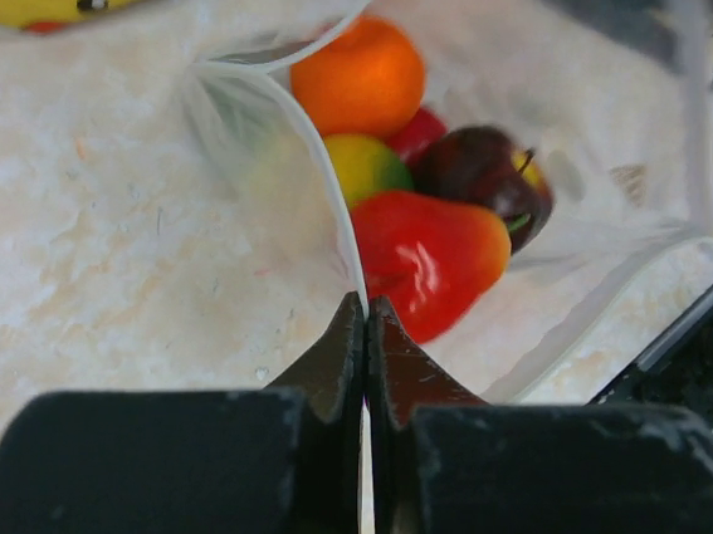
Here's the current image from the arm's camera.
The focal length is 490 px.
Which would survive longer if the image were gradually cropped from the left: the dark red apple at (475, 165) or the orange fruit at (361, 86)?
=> the dark red apple
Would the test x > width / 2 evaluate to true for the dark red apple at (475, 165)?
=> yes
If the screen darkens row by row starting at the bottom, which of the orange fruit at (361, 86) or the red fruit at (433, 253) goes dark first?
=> the red fruit
